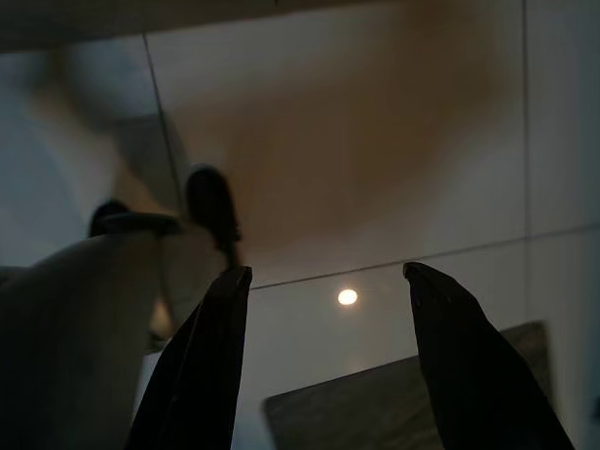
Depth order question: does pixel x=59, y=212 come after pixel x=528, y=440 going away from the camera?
Yes.
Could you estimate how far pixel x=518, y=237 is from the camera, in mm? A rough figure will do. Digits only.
699
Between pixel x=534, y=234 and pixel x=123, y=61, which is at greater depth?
pixel x=534, y=234
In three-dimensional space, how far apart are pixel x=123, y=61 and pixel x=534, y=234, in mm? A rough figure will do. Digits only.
728
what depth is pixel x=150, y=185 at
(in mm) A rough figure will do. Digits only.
584
